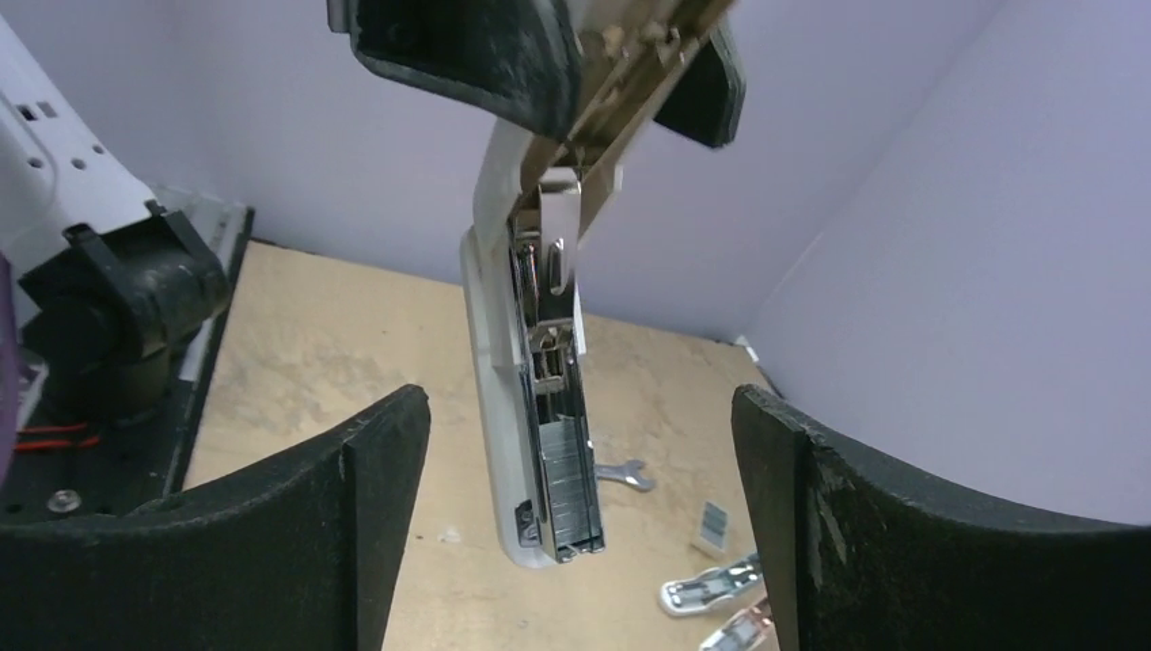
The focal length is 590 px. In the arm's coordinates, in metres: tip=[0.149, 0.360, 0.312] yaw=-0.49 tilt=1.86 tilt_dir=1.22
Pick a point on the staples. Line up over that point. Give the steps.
Staples: at (570, 475)
Going straight down, the gripper lands at: (560, 427)
Error right in the picture ≈ 0.007 m
Error up in the picture ≈ -0.007 m
Picture right, in the arm's axes = (cos(yaw), sin(yaw)) = (cos(-0.49), sin(-0.49)) = (0.882, -0.471)
Picture up, in the arm's axes = (-sin(yaw), cos(yaw)) = (0.471, 0.882)
Move = error right × picture right + error up × picture up = 0.007 × (0.882, -0.471) + (-0.007) × (0.471, 0.882) = (0.003, -0.009) m
Target = tip + move = (0.149, 0.360) + (0.003, -0.009) = (0.152, 0.351) m
Distance to move = √(0.003² + (-0.009)²) = 0.009 m
Lined up before the move (within 0.02 m)? 0.009 < 0.02, so yes
